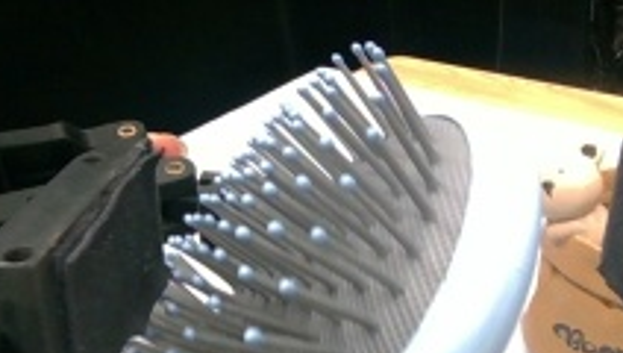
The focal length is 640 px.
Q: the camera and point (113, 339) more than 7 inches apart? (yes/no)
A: no
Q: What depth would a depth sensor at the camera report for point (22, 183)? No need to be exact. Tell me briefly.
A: Relative to the camera, point (22, 183) sits at a depth of 6 inches.
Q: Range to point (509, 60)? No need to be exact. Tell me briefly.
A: Relative to the camera, point (509, 60) sits at a depth of 58 inches.
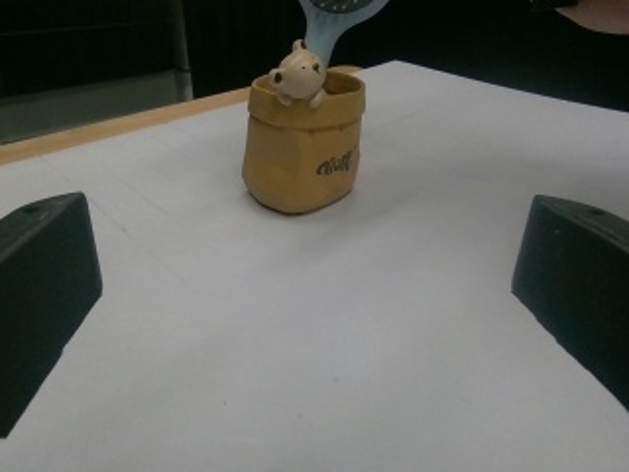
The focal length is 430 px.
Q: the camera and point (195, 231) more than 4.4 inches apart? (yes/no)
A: yes
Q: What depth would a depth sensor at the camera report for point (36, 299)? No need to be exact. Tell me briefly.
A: Relative to the camera, point (36, 299) sits at a depth of 3 inches.
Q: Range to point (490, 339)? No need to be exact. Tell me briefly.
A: Relative to the camera, point (490, 339) sits at a depth of 8 inches.
